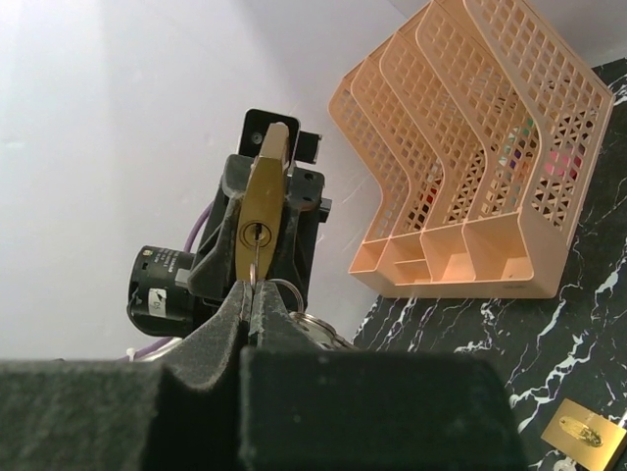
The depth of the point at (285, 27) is 773 mm.
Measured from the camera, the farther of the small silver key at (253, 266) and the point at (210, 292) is the point at (210, 292).
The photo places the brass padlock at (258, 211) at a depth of 176 mm.
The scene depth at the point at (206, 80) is 732 mm.
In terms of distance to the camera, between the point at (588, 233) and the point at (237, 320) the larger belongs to the point at (588, 233).
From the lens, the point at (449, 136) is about 705 mm away.
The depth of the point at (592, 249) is 510 mm.
